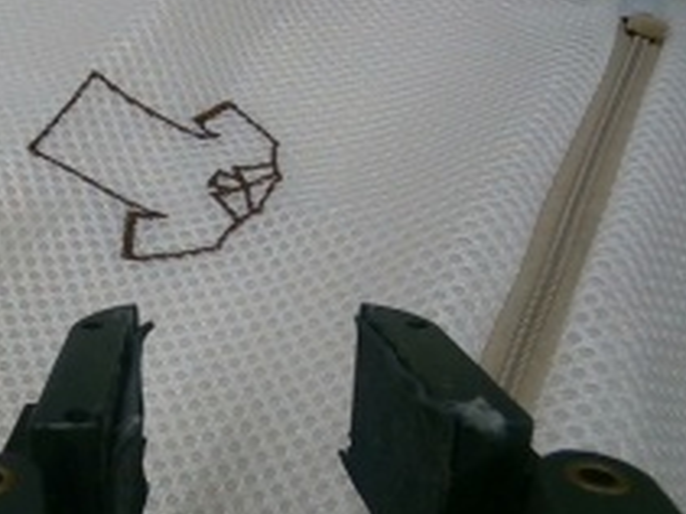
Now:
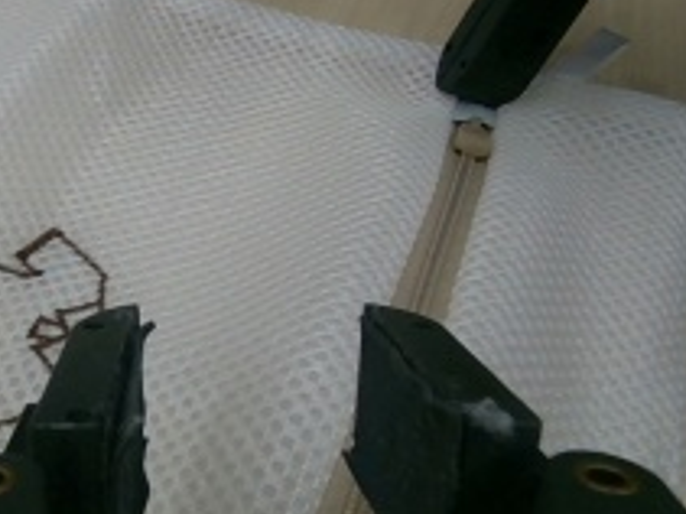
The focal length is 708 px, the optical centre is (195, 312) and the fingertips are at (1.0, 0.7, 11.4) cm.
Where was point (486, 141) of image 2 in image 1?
[660, 24]
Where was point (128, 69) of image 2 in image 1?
out of view
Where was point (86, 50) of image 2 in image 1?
out of view
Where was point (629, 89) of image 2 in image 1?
out of view
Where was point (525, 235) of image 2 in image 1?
out of view
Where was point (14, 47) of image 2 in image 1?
out of view
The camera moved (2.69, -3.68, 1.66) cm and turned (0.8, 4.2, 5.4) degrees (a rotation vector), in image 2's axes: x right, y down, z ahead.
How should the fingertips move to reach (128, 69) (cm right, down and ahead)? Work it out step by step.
Match in image 1: out of view, so can't triangulate
Estimated depth ≈ 22.6 cm
Right of the camera = (x - centre x) × depth / focal length = (128 - 195) × 22.6 / 708 = -2.1 cm
Down from the camera = (y - centre y) × depth / focal length = (69 - 312) × 22.6 / 708 = -7.8 cm
Offset = (right, down, depth) - fingertips = (-2.1, -7.8, 22.6) - (1.0, 0.7, 11.4) = (-3.1, -8.5, 11.2) cm
Between the fingers? no
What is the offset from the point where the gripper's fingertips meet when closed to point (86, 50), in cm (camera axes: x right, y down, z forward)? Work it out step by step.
Match in image 1: out of view, so can't triangulate
Estimated depth ≈ 22.5 cm
Right of the camera = (x - centre x) × depth / focal length = (86 - 195) × 22.5 / 708 = -3.5 cm
Down from the camera = (y - centre y) × depth / focal length = (50 - 312) × 22.5 / 708 = -8.3 cm
Offset = (right, down, depth) - fingertips = (-3.5, -8.3, 22.5) - (1.0, 0.7, 11.4) = (-4.5, -9.0, 11.1) cm
Between the fingers? no
